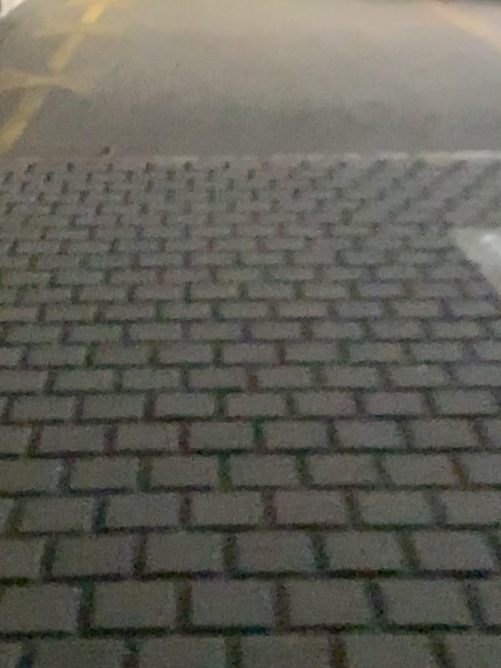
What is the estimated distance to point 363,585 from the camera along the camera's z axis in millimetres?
2726

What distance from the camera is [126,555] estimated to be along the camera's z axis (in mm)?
2819

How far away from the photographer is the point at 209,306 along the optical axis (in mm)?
4349

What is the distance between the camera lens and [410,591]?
2.71 metres

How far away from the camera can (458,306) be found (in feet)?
14.3

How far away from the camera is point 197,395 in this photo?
12.0 ft

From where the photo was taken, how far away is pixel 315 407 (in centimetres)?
358
